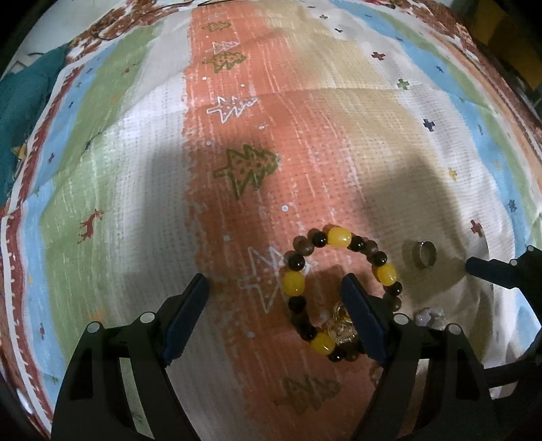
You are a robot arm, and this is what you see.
Input: What is the depth value of the point at (x=244, y=245)? Tell me briefly.
Output: Depth: 120 millimeters.
Input: How far back from the lens is the point at (x=417, y=314)? Answer in a sentence.
Output: It's 109 millimeters away.
Input: please estimate depth for the point at (x=334, y=181)
Answer in a sentence.
Output: It's about 131 millimeters away.
Input: How much larger is the depth of the point at (x=265, y=86) than that of the point at (x=150, y=228)? Answer in a sentence.
Output: The point at (x=265, y=86) sits 35 millimeters further back.
Input: depth from camera for the point at (x=371, y=377)
Answer in a sentence.
Output: The point at (x=371, y=377) sits about 98 millimeters away.
Input: please estimate depth for the point at (x=121, y=164)
Tell me briefly.
Output: Approximately 135 millimeters.
